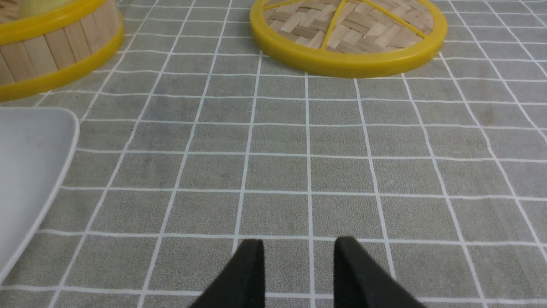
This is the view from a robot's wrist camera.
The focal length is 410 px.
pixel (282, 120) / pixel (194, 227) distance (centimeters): 13
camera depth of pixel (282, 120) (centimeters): 36
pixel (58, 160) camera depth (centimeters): 30
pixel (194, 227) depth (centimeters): 27
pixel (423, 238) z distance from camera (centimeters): 26
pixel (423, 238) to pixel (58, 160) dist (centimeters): 26
